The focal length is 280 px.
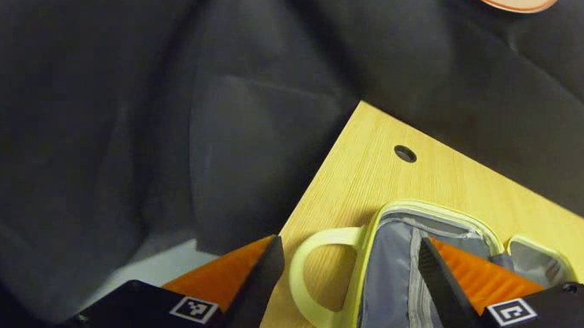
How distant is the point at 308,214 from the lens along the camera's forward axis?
1.256 ft

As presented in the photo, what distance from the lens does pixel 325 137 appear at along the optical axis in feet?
2.558

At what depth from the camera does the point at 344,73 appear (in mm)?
650

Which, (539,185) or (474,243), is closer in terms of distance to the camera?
(474,243)

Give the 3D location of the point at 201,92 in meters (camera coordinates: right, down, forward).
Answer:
(-0.255, -0.211, 0.703)

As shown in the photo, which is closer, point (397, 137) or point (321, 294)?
point (321, 294)

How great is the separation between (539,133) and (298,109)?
2.162 ft

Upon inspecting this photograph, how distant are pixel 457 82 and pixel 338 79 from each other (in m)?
0.304

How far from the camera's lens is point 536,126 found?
47.2 cm

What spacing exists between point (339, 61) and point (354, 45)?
0.207ft

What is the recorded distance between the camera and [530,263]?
353mm

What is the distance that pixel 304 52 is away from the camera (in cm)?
63.6

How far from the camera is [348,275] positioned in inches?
11.63

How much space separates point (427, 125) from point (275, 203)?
56.3 centimetres

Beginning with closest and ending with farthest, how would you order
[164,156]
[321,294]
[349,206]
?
[321,294], [349,206], [164,156]

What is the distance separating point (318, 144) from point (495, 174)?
535 mm

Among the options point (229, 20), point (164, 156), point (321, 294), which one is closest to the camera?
point (321, 294)

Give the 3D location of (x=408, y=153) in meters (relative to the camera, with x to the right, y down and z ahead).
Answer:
(0.266, -0.023, 0.588)

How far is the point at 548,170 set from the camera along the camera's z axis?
1.724 feet

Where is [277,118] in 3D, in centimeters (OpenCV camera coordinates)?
(-4.2, -14.1, 75.2)

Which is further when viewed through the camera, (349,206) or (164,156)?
(164,156)

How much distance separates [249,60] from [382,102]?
367 millimetres

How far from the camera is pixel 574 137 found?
0.425m
